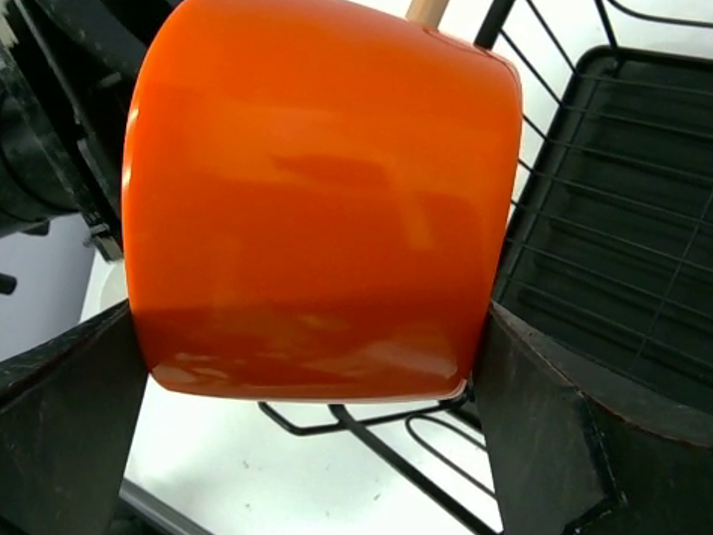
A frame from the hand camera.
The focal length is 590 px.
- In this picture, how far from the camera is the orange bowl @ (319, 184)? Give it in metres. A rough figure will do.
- About 0.11 metres.
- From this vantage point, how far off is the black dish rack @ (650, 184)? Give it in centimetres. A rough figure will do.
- Close to 41 centimetres.
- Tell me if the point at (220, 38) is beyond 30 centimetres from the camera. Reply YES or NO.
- NO
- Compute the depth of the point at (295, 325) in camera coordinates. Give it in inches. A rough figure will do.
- The depth is 5 inches.
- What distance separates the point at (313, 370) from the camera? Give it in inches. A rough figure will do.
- Somewhere near 5 inches.
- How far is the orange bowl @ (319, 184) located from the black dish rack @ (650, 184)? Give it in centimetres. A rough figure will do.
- That's roughly 37 centimetres.
